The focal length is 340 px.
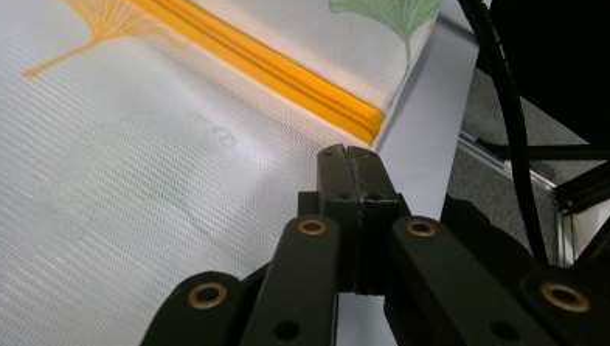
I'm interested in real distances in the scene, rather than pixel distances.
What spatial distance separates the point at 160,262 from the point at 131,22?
0.093 meters

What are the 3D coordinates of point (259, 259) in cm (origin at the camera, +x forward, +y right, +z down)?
(10.4, -1.4, 2.7)

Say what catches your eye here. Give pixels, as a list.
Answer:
- mesh bag (138, 186)
- orange zipper (294, 73)

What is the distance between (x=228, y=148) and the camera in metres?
0.118

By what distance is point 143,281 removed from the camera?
92mm

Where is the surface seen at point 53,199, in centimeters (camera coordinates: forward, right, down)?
(9.4, -7.0, 0.7)

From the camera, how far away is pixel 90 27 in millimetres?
123

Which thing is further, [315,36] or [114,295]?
[315,36]

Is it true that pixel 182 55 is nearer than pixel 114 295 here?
No

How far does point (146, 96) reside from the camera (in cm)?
11.8

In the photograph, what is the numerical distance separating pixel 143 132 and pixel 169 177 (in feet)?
0.060

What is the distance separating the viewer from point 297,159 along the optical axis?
11.4cm

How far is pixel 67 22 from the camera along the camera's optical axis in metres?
0.121

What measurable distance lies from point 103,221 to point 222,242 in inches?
1.32

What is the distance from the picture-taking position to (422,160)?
138 millimetres

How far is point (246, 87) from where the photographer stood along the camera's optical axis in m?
0.131

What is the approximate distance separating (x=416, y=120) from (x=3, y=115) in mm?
147
